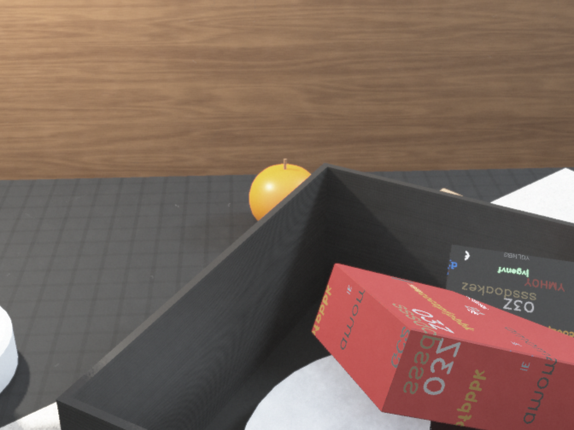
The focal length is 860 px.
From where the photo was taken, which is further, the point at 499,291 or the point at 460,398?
the point at 499,291

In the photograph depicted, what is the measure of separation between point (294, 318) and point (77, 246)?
0.751 feet

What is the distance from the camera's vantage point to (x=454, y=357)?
0.391 meters

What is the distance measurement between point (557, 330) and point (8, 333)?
37.4cm

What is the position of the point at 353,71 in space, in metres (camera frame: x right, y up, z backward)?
(0.075, 0.163, -0.979)

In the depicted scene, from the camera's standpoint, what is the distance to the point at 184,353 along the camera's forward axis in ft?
1.716

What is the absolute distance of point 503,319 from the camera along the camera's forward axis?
0.462 m

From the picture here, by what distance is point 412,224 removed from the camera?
63.7 cm

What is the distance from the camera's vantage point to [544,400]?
0.414m

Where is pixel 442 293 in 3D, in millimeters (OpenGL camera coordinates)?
(85, -43, -476)

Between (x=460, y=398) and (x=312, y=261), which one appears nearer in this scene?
(x=460, y=398)

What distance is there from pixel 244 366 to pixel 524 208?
367 millimetres

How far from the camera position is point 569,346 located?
447 millimetres

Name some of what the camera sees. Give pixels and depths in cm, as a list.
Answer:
- box (477, 361): 39.6 cm

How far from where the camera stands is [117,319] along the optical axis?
0.683 m

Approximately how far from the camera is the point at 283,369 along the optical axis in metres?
0.627

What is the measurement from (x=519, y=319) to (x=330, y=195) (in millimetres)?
221

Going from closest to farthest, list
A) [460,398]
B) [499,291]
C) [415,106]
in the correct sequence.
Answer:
[460,398], [499,291], [415,106]
